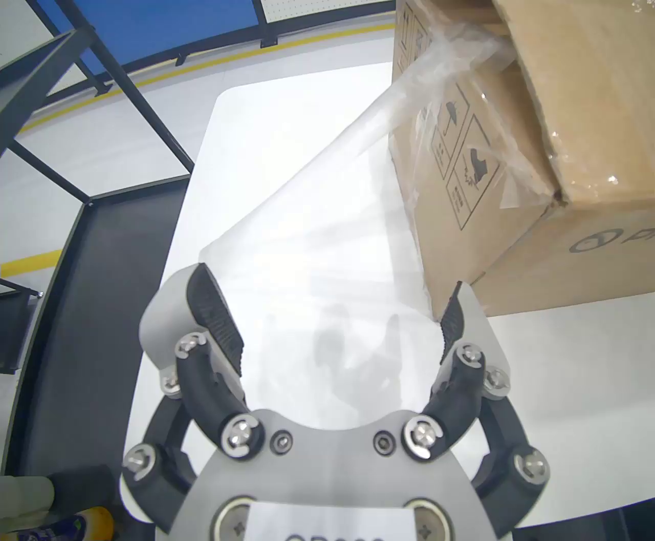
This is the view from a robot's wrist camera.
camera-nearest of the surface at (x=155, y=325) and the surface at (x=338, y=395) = surface at (x=155, y=325)
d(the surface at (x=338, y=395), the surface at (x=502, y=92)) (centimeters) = 22.2
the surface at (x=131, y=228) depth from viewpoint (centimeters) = 61.0
